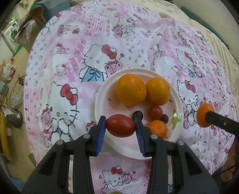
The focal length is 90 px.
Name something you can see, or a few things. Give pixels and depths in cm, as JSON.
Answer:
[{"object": "round white plate", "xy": [103, 92], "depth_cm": 17.7}, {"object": "oval red tomato", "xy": [120, 125], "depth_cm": 10.3}]

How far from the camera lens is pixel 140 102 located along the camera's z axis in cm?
17.1

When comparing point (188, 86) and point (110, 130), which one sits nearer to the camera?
point (110, 130)

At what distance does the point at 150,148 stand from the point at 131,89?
0.106 meters

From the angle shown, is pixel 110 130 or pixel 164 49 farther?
pixel 164 49

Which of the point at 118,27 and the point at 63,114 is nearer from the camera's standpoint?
the point at 63,114

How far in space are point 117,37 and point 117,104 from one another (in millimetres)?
233

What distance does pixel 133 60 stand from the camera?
23.3 cm

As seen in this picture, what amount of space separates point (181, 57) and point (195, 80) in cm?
10.4

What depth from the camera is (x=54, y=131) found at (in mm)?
135

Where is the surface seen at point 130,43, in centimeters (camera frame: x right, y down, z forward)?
(3.2, -16.3, 25.0)

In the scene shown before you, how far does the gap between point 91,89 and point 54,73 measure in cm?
9.8

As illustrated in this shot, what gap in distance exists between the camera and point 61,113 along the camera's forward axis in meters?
0.146

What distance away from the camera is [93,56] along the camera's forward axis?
0.222 metres

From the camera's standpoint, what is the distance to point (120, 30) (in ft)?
0.934

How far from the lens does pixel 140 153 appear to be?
14.0cm

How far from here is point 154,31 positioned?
0.984 feet

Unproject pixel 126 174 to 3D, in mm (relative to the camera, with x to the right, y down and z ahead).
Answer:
(13, 161, 137)
